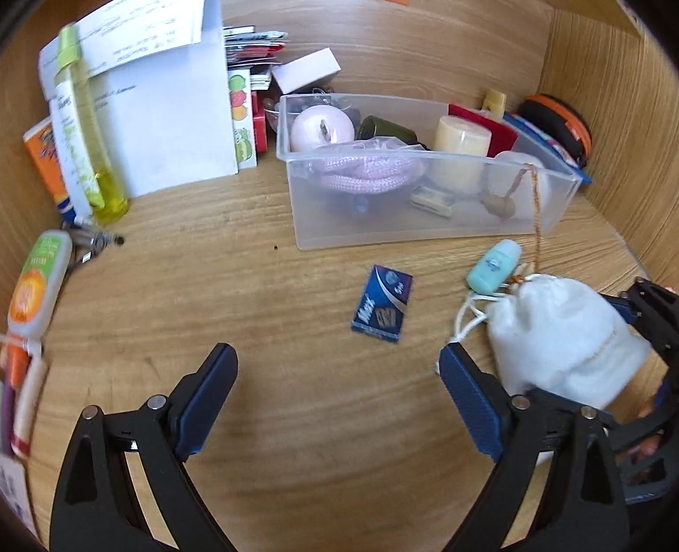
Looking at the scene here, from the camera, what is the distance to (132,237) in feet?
0.61

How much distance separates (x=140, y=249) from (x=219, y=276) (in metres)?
0.09

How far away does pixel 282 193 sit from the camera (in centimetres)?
23.2

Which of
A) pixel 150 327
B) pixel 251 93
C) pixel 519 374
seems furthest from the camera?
pixel 251 93

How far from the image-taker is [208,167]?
0.24 metres

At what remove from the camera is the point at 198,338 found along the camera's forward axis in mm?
137

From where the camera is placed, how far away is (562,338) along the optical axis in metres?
0.10

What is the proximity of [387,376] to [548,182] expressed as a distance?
0.20 metres

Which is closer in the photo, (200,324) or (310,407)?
(310,407)

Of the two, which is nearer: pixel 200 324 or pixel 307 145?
pixel 200 324

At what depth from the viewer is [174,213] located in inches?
8.26

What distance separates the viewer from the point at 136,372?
0.382 ft

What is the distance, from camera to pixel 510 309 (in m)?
0.13

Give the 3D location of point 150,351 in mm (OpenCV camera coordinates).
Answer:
(-111, 45, 126)

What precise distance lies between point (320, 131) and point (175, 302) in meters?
0.18

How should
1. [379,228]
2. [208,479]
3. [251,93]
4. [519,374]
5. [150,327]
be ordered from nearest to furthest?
1. [208,479]
2. [519,374]
3. [150,327]
4. [379,228]
5. [251,93]

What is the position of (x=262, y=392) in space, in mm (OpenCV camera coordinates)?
(-38, 58, 121)

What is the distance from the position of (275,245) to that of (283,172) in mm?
110

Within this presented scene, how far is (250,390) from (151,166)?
24.8cm

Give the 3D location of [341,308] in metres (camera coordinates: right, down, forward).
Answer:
(0.001, 0.019, 0.157)

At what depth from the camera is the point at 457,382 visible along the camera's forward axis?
0.300 ft

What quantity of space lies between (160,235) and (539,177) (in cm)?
31.2

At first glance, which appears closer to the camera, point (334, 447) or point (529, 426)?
point (529, 426)
